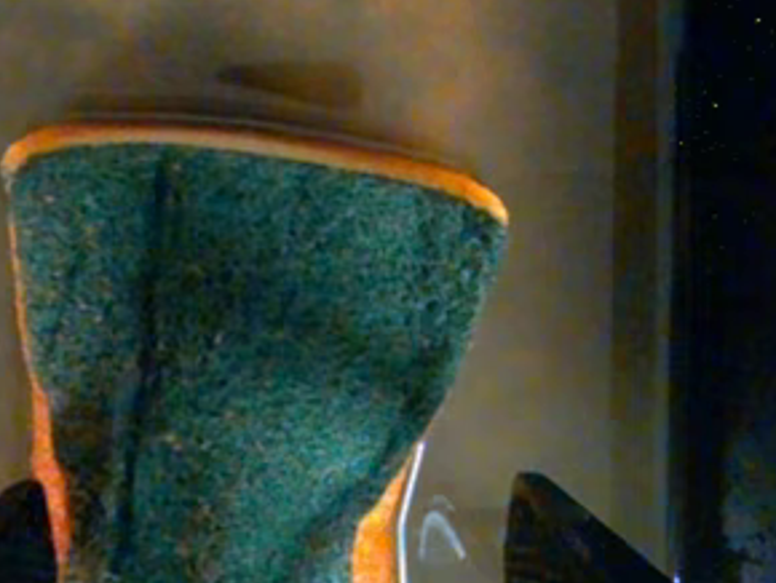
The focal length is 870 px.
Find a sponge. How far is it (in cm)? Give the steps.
Location: (258, 268)
Opposite edges: (36, 410), (434, 410)
Size in pixels = 434 - 36 = 398 px
Physical size ≈ 4.2 cm
Depth = focal length × physical size / size in pixels = 870 × 4.2 / 398 = 9.2 cm
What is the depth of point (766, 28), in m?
0.102
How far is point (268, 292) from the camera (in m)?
0.087
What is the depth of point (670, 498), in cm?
12.4
